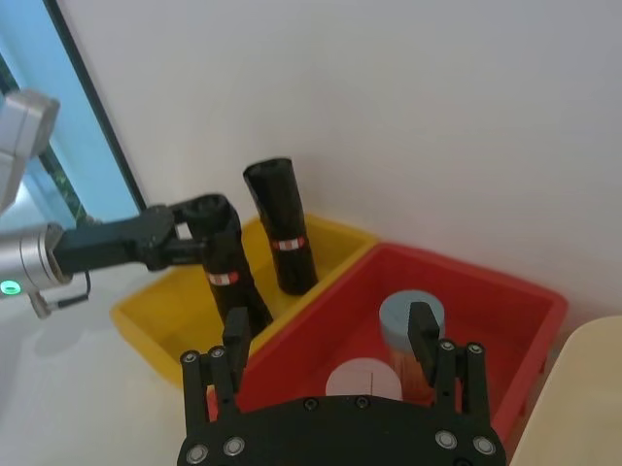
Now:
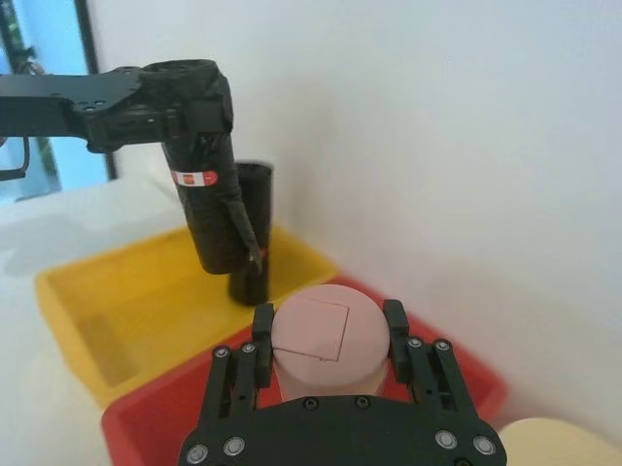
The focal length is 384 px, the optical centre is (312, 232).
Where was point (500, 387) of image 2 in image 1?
[558, 302]
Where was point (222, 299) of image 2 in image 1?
[275, 294]
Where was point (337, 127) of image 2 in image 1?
[339, 104]
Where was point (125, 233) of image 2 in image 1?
hidden
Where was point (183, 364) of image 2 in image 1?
[258, 351]
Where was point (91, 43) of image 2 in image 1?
[97, 99]
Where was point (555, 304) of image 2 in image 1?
[590, 206]
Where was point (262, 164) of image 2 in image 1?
[282, 157]
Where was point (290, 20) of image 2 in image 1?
[270, 20]
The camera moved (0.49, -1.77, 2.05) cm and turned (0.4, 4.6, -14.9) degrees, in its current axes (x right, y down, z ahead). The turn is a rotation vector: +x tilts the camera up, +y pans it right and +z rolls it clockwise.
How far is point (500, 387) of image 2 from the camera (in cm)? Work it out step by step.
Same point in image 1: (558, 302)
Lens distortion: small
Without the rotation = (558, 302) rotated by (-0.4, -4.6, 14.9) degrees = (492, 356)
Parallax in y = 356 − 387 = -31 px
Pixels from centre = 356 − 232 = 124 px
Depth = (focal length × move down − pixels from centre × move ahead) / parallax = (384 × (-1.77) − 124 × 2.05) / (-31) = (-679.68 − 254.2) / (-31) = -933.88 / (-31) = 30.1 cm
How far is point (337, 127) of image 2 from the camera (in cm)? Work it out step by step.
Same point in image 1: (339, 104)
Lens distortion: small
Without the rotation = (339, 104) rotated by (-0.4, -4.6, 14.9) degrees = (340, 115)
Parallax in y = 115 − 127 = -12 px
Pixels from centre = 115 − 232 = -117 px
Depth = (focal length × move down − pixels from centre × move ahead) / parallax = (384 × (-1.77) − (-117) × 2.05) / (-12) = (-679.68 − (-239.85)) / (-12) = -439.83 / (-12) = 36.7 cm
